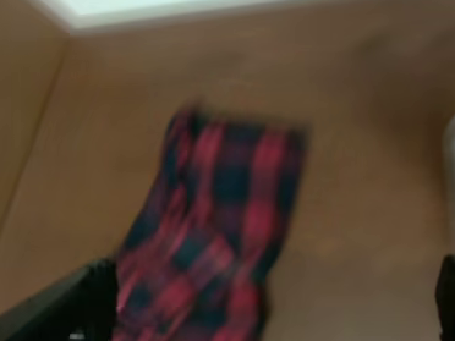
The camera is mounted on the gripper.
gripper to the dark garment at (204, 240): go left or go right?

left

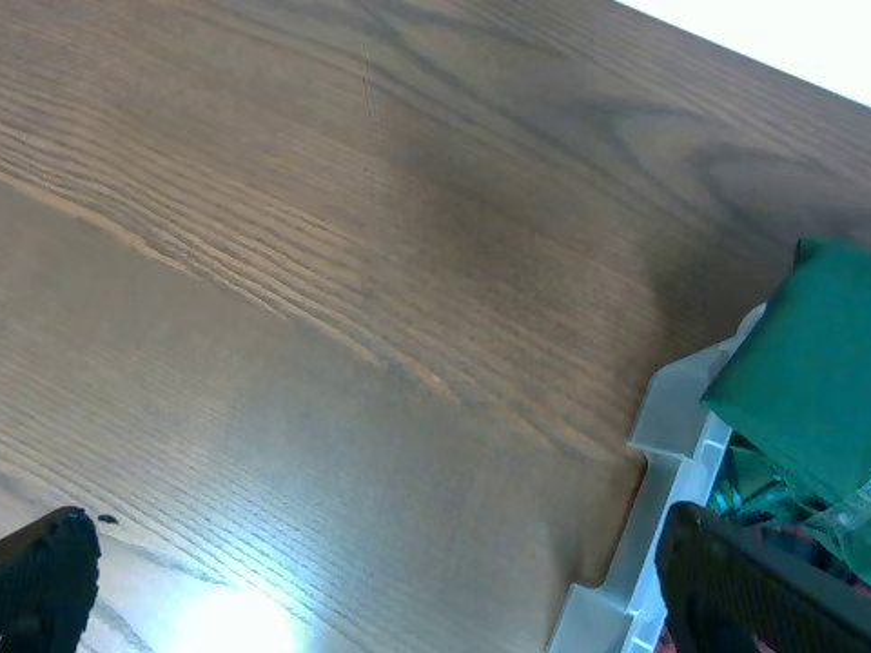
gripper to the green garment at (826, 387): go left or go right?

right

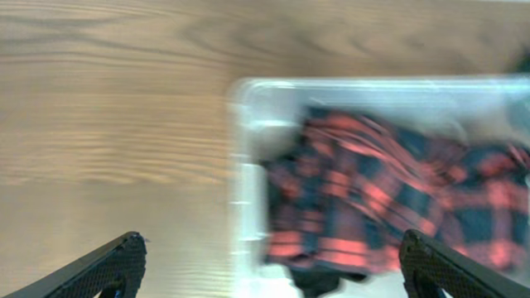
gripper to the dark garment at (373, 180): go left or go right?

right

